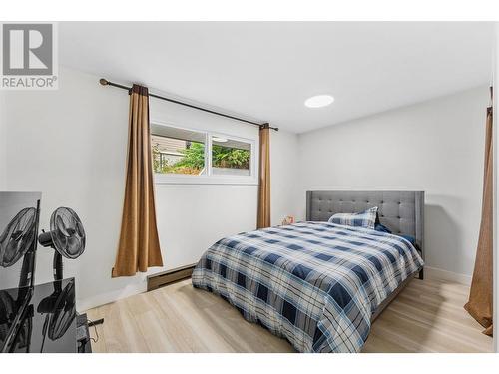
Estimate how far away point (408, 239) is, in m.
2.686
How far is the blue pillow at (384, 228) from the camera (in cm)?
288.7
